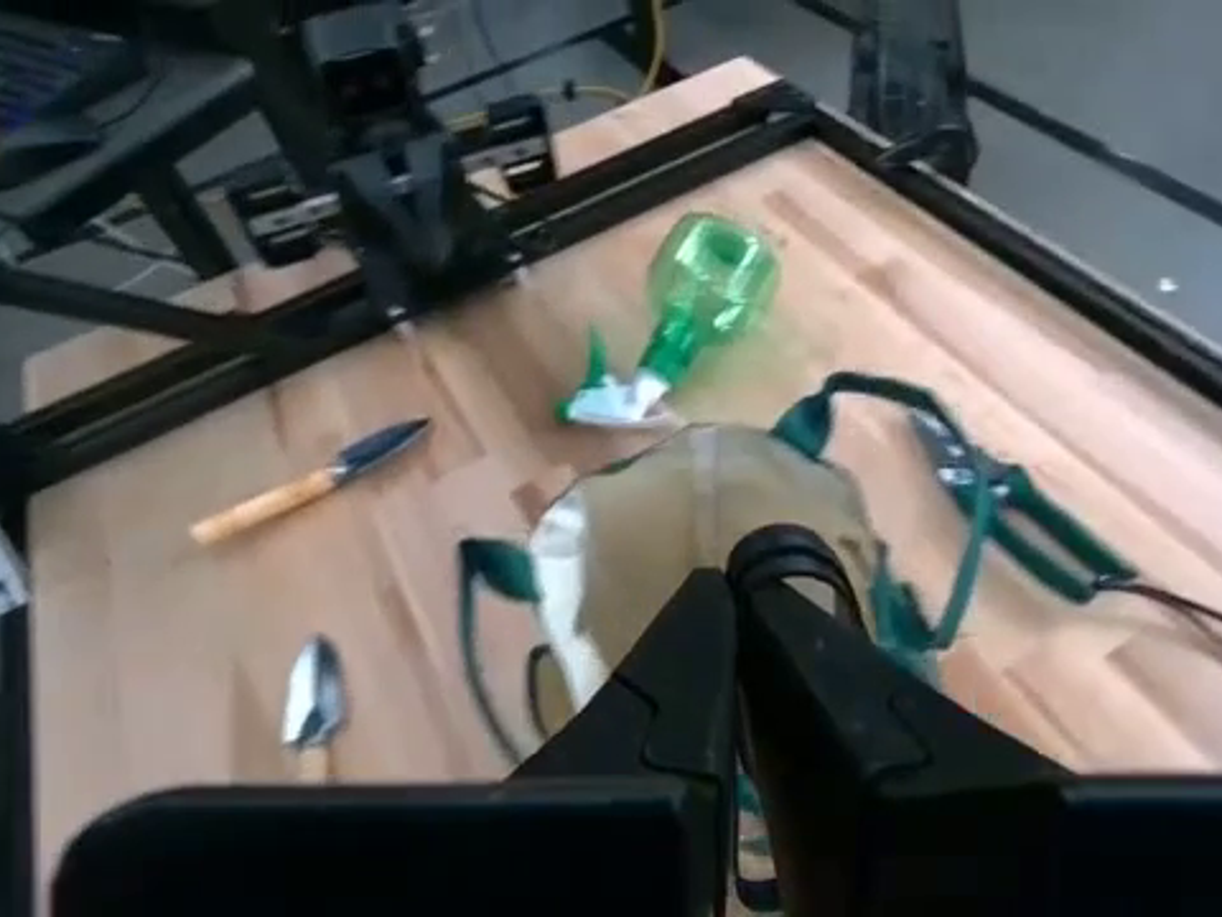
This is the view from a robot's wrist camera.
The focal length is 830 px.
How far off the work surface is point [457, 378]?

about 0.000 m

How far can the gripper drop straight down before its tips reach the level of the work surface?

about 0.332 m

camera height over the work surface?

about 0.429 m

